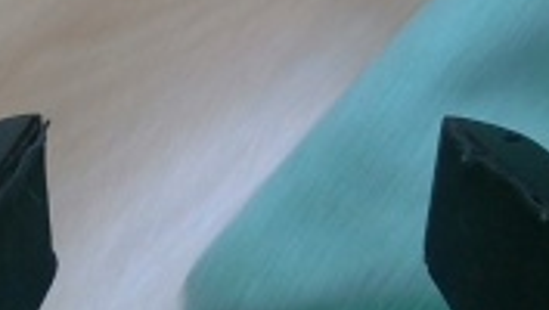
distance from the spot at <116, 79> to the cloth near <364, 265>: 8.7cm.
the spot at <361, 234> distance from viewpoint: 17.2cm.
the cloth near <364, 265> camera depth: 16.7cm.
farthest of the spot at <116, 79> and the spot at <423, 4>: The spot at <423, 4>.
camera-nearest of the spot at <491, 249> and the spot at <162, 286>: The spot at <491, 249>.
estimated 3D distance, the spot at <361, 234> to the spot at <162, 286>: 5.1cm.
